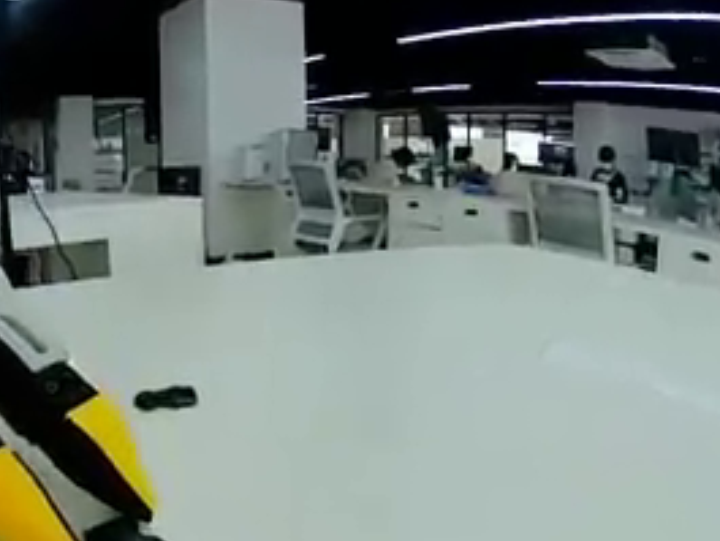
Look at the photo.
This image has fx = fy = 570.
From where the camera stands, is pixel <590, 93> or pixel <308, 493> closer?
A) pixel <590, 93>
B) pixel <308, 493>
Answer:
B) pixel <308, 493>
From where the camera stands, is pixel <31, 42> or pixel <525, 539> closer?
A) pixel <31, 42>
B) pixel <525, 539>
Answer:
B) pixel <525, 539>
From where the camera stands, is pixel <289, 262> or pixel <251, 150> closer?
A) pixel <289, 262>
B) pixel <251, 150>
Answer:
A) pixel <289, 262>
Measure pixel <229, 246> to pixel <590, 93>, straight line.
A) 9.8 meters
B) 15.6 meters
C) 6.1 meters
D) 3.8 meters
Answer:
D) 3.8 meters
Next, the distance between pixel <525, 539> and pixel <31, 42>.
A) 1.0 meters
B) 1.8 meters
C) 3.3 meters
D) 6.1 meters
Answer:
D) 6.1 meters
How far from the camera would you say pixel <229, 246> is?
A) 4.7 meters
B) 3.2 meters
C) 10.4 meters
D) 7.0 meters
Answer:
A) 4.7 meters
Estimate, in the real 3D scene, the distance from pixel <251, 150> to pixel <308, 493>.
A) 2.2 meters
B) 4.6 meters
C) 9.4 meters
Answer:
B) 4.6 meters
